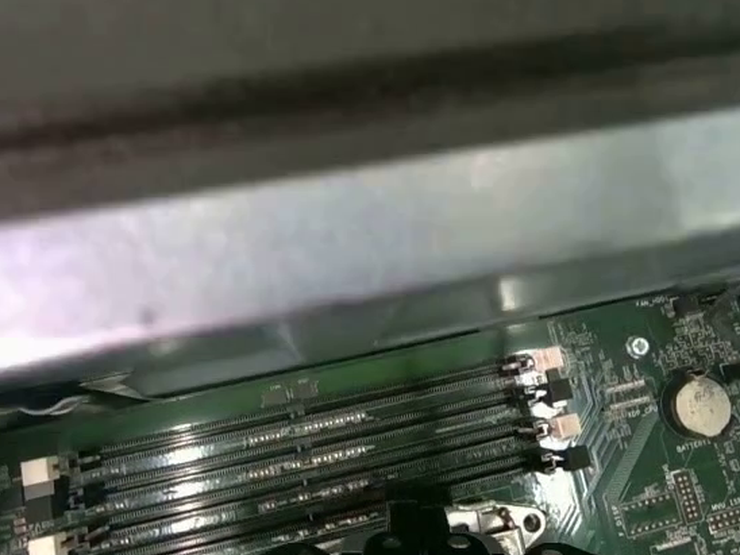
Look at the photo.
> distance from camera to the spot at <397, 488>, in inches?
6.5 inches.
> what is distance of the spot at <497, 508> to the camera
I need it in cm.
16.6 centimeters.
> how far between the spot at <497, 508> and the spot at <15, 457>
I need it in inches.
5.9 inches.
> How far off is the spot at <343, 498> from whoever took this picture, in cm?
16.4 centimeters.
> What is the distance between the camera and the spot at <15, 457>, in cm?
16.1 centimeters.
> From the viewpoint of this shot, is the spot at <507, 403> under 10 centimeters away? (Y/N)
N.
